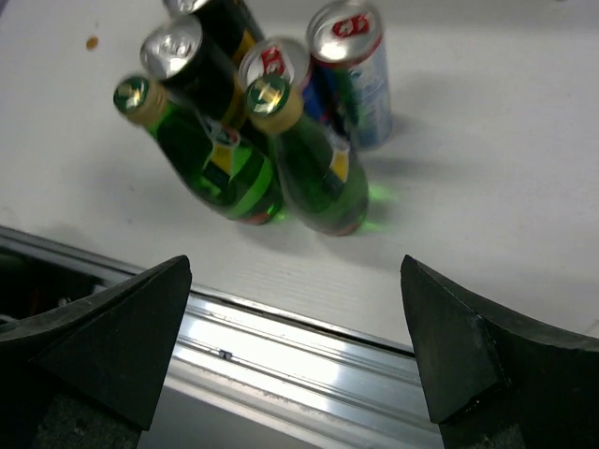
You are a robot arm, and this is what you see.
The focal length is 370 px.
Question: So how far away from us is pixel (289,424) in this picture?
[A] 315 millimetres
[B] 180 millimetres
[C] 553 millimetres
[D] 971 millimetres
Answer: A

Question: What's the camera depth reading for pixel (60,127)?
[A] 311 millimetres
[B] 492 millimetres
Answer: B

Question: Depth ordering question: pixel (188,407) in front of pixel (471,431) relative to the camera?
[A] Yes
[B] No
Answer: B

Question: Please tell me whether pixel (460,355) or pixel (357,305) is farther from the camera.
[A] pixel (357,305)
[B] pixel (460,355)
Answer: A

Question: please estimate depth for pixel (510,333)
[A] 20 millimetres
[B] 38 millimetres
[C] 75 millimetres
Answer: C

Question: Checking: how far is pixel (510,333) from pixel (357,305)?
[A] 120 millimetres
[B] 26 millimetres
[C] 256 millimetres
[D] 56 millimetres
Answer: C

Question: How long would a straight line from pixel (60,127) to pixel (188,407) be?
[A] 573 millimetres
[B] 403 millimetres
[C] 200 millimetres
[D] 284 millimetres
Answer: B

